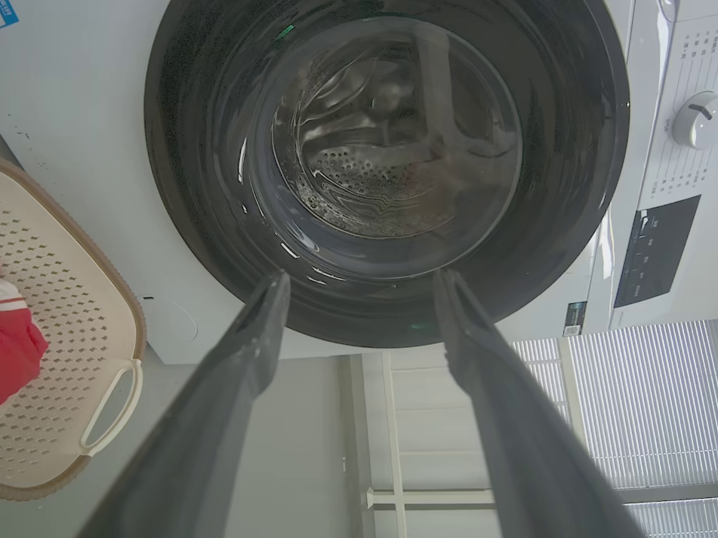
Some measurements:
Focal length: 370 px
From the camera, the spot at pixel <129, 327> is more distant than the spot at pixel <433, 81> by 0.09 m.
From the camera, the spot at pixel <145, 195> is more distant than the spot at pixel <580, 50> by 0.17 m.
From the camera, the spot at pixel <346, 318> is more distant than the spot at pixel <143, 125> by 0.10 m.
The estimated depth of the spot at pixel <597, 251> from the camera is 0.46 m.
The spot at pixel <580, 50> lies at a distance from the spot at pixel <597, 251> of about 0.25 m.
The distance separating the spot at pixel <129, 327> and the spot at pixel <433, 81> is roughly 0.48 m.
